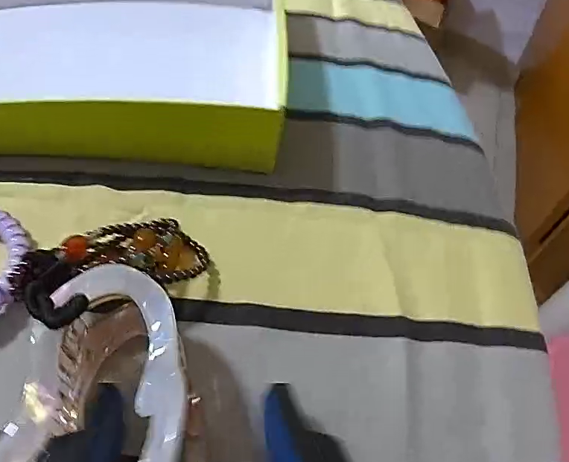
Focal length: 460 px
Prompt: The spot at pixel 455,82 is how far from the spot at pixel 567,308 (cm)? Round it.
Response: 76 cm.

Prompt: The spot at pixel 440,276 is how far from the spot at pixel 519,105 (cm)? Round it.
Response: 120 cm.

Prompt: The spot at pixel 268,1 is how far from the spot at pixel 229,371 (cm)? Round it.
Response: 22 cm.

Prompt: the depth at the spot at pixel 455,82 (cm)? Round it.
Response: 120 cm.

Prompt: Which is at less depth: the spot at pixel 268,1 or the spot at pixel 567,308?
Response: The spot at pixel 268,1.

